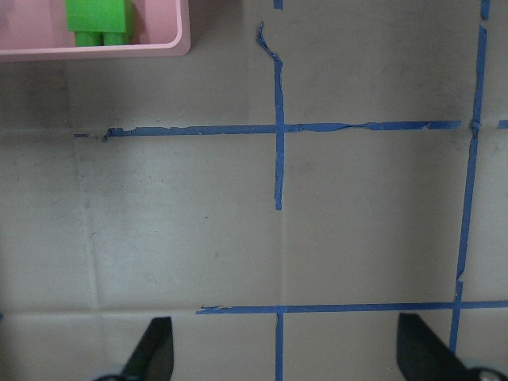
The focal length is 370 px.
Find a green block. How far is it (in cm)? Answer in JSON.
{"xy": [96, 22], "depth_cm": 39.3}
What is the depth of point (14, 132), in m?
0.450
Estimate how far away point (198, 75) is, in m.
0.437
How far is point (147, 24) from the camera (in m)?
0.424
